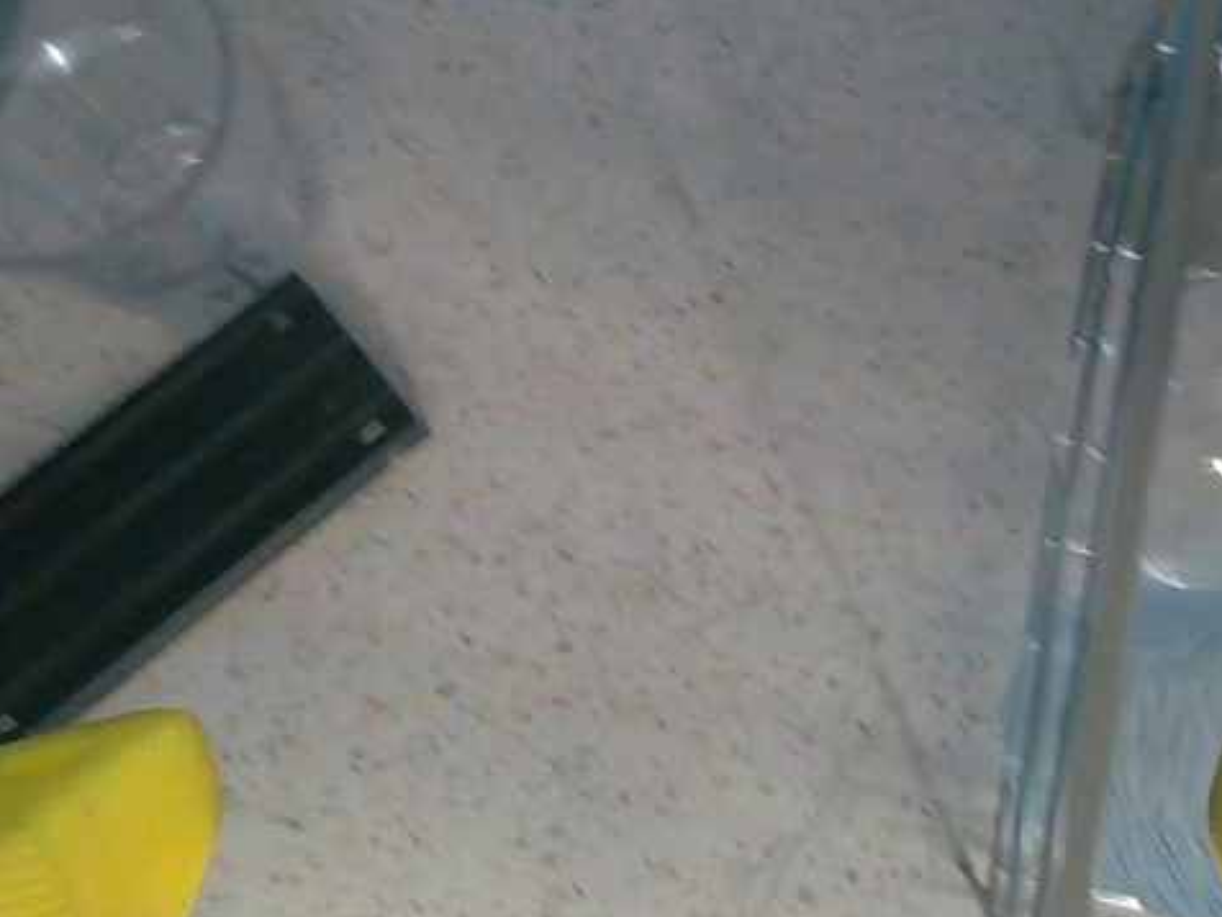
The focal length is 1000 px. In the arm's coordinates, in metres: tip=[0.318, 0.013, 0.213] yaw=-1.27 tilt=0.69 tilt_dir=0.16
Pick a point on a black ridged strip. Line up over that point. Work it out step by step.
Black ridged strip: at (134, 522)
Going straight down, the gripper lands at: (637, 666)
Error right in the picture ≈ -0.140 m
Error up in the picture ≈ 0.039 m
Picture right, in the arm's axes = (cos(yaw), sin(yaw)) = (cos(-1.27), sin(-1.27)) = (0.296, -0.955)
Picture up, in the arm's axes = (-sin(yaw), cos(yaw)) = (0.955, 0.296)
Move = error right × picture right + error up × picture up = -0.140 × (0.296, -0.955) + 0.039 × (0.955, 0.296) = (-0.004, 0.145) m
Goal = tip + move = (0.318, 0.013) + (-0.004, 0.145) = (0.314, 0.158) m
Distance to move = √((-0.004)² + 0.145²) = 0.145 m
Lined up to begin with (within 0.02 m)? 0.145 ≥ 0.02, so no
